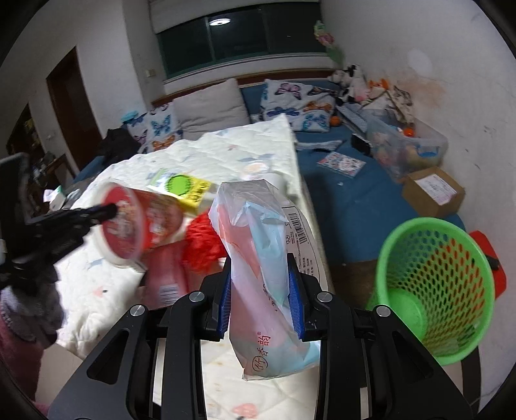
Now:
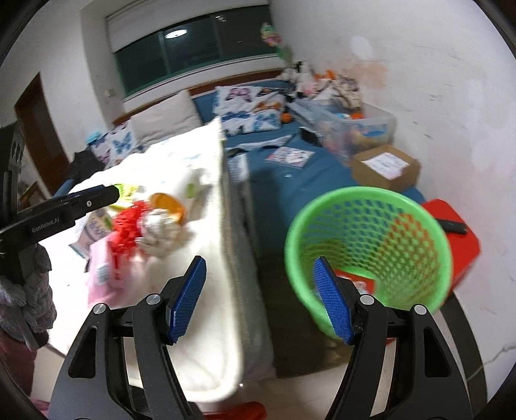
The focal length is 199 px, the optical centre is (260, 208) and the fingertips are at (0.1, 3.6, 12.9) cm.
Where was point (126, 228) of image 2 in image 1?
[208, 241]
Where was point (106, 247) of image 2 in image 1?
[175, 261]
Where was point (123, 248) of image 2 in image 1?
[201, 266]
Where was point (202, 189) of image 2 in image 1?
[289, 200]
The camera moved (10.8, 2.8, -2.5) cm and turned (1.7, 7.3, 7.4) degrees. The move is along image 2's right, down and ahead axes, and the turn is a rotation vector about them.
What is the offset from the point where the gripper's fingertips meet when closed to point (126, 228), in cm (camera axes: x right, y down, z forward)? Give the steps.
In image 1: (208, 241)
Lens distortion: too large to triangulate
Depth by eye ~ 23.0 cm
Right of the camera ~ -18.5 cm
Down from the camera ~ 2.8 cm
From the fingertips = (right, down, depth) - fingertips = (-18.5, 2.8, 23.0) - (0.1, 3.6, 12.9) = (-18.6, -0.8, 10.1) cm
Would the fingertips close on that exact spot? no
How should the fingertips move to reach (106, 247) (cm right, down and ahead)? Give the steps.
In image 1: (175, 261)
Lens distortion: too large to triangulate
Depth by eye ~ 22.2 cm
Right of the camera ~ -22.4 cm
Down from the camera ~ 5.7 cm
From the fingertips = (right, down, depth) - fingertips = (-22.4, 5.7, 22.2) - (0.1, 3.6, 12.9) = (-22.5, 2.1, 9.3) cm
Would the fingertips close on that exact spot? no
